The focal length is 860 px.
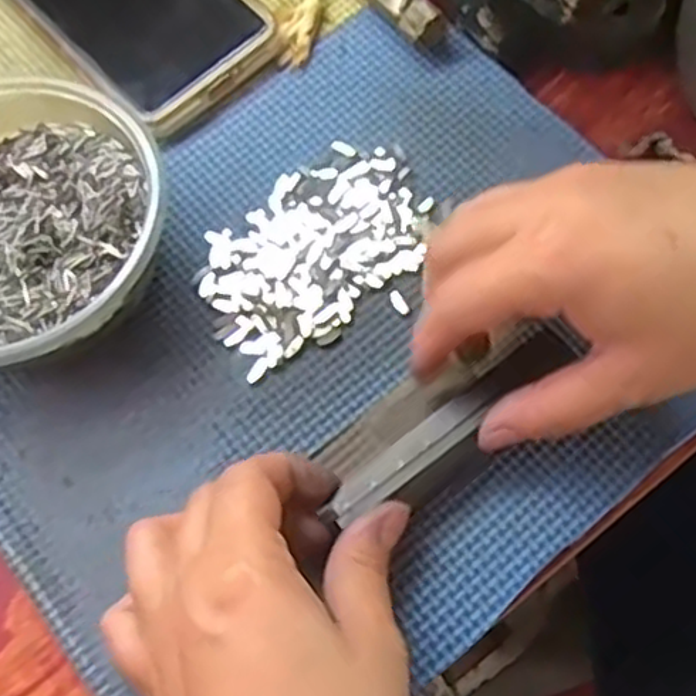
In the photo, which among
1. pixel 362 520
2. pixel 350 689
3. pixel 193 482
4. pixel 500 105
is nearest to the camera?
pixel 350 689

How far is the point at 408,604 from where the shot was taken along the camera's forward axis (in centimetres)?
28.4

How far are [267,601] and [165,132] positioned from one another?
222 mm

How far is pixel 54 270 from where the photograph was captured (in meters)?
0.32

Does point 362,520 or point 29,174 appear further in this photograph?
point 29,174

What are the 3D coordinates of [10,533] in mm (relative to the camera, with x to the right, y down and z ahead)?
(-121, 67, 314)

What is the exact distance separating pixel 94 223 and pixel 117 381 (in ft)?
0.19

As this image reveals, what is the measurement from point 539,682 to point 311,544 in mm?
796

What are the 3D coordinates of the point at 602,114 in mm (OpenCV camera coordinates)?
(112, -102, 376)

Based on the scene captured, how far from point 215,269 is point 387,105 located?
103 millimetres

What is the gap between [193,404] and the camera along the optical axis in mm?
325

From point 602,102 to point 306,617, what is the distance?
263 millimetres

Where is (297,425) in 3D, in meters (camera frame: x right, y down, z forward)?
(-0.018, 0.029, 0.317)

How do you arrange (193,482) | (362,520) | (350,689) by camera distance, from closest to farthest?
(350,689), (362,520), (193,482)

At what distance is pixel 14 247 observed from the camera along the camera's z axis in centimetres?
32.8

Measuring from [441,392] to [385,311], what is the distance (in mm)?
39

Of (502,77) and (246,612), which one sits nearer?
(246,612)

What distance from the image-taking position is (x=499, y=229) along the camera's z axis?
0.26 metres

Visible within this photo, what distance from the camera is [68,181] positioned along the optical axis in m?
0.33

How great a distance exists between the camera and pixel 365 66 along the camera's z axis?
0.38m

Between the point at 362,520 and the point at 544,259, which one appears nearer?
the point at 544,259

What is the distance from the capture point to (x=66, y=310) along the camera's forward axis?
31.6 centimetres

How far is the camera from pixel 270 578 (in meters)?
0.23
